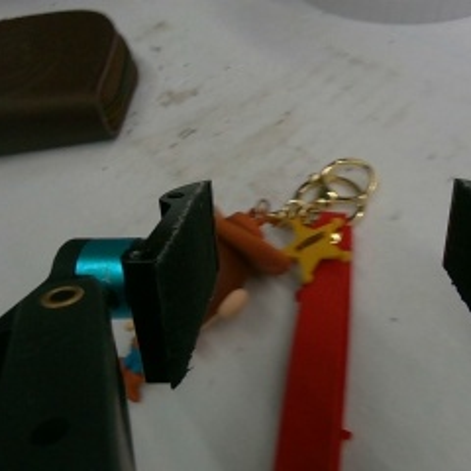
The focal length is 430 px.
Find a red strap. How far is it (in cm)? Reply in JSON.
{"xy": [314, 434], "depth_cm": 12.5}
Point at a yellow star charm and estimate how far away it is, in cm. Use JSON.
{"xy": [314, 248], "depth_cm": 15.7}
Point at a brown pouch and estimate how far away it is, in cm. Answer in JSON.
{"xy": [18, 85], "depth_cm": 19.9}
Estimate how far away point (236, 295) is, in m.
0.151
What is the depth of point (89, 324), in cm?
6.4
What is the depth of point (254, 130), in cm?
20.9
